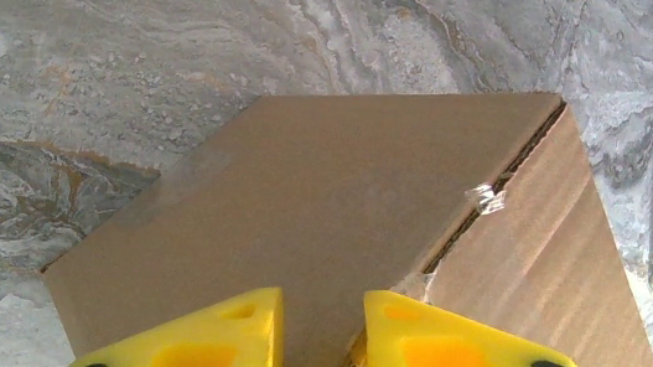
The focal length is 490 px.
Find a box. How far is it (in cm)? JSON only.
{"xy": [327, 197], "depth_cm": 13.3}
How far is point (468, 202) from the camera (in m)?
0.106
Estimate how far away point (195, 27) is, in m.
0.235
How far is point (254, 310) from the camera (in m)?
0.079
